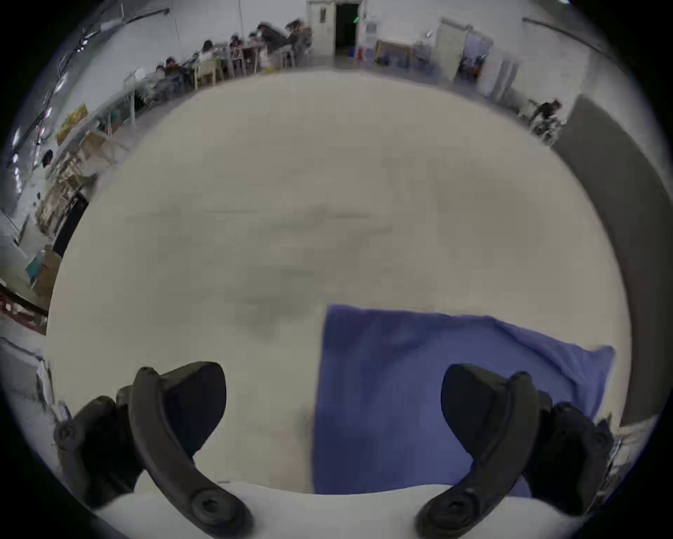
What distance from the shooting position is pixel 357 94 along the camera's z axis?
368 mm

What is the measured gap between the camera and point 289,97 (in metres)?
0.363
